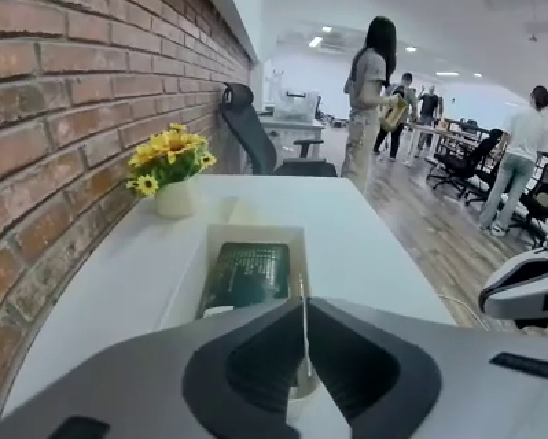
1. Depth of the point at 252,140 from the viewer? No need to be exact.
1.3 m.
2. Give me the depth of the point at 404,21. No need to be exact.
2.0 m.
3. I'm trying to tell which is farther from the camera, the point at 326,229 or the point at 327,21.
The point at 327,21.
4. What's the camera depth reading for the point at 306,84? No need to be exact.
3.4 m.
